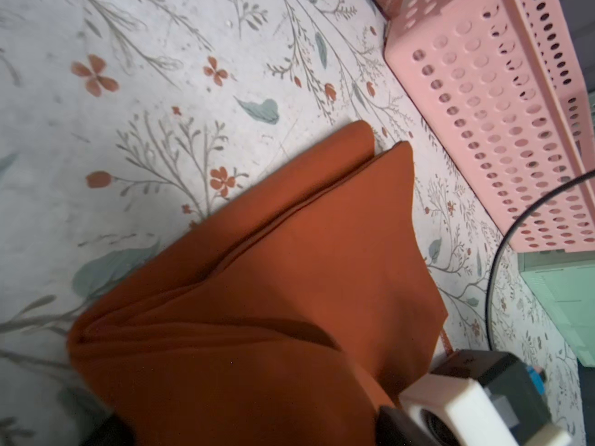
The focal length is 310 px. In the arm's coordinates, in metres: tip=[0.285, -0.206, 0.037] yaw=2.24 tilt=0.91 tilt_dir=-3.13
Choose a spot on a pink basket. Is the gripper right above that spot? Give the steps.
Pink basket: at (479, 53)
Spot straight below the gripper: (207, 406)
Error right in the picture ≈ 0.181 m
Error up in the picture ≈ 0.203 m
Picture right, in the arm's axes = (cos(yaw), sin(yaw)) = (cos(2.24), sin(2.24)) = (-0.620, 0.784)
Picture up, in the arm's axes = (-sin(yaw), cos(yaw)) = (-0.784, -0.620)
Move = error right × picture right + error up × picture up = 0.181 × (-0.620, 0.784) + 0.203 × (-0.784, -0.620) = (-0.271, 0.016) m
Target = tip + move = (0.285, -0.206) + (-0.271, 0.016) = (0.014, -0.190) m
Distance to move = √((-0.271)² + 0.016²) = 0.271 m
Lined up (within 0.02 m)? 0.271 ≥ 0.02, so no
